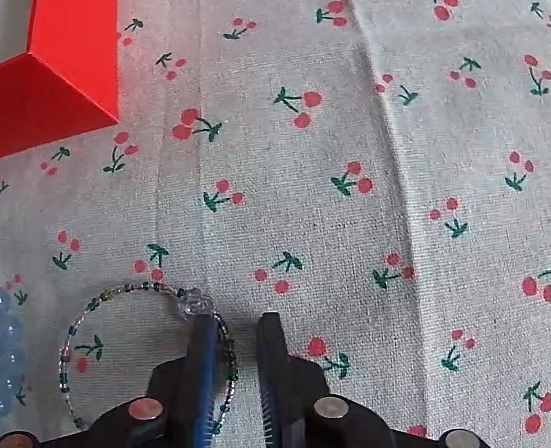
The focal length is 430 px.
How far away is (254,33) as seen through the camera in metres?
0.15

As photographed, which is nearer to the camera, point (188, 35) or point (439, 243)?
point (439, 243)

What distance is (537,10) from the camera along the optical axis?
137 mm

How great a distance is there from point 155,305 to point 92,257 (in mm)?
28

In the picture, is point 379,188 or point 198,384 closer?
point 198,384

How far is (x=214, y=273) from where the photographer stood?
129mm

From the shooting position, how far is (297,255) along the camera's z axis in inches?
5.05

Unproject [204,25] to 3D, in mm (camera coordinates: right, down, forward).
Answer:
(-26, -76, 150)

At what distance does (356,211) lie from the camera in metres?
0.13

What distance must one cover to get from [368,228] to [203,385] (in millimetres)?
69

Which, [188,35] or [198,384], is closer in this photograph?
[198,384]

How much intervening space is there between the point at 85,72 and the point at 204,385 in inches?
4.16

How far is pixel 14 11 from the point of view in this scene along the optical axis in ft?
0.41

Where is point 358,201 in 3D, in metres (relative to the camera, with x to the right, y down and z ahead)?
(0.025, -0.007, 0.128)

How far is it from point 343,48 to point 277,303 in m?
0.09

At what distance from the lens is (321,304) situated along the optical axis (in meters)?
0.12

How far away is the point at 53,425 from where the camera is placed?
12.5 cm
